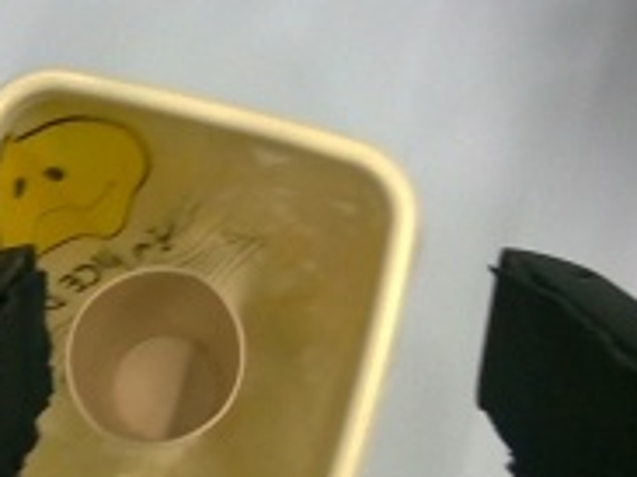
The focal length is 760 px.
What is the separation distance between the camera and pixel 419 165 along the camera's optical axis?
41.9cm

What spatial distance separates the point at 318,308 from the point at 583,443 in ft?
0.883

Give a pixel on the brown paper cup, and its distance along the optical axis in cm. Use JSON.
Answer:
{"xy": [154, 367], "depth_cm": 36.8}

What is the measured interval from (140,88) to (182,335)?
147mm

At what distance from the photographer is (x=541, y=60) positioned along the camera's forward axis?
43.8 centimetres

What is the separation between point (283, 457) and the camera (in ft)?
1.131

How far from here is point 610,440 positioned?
8.2 centimetres

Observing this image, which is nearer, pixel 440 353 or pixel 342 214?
pixel 342 214

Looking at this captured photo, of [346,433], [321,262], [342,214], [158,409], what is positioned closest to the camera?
[346,433]

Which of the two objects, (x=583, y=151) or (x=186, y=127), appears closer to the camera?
(x=186, y=127)

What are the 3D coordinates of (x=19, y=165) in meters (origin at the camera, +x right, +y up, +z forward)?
(-0.115, 0.029, 0.279)

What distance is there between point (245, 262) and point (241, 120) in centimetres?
12.3

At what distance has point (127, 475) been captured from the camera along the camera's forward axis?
34.8 cm

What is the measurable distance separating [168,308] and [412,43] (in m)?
0.209

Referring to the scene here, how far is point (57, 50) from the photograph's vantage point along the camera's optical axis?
429 millimetres

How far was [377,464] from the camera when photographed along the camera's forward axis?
0.374 m

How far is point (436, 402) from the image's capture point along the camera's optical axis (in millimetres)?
384

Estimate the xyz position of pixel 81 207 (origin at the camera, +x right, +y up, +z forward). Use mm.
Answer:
(-100, 13, 310)
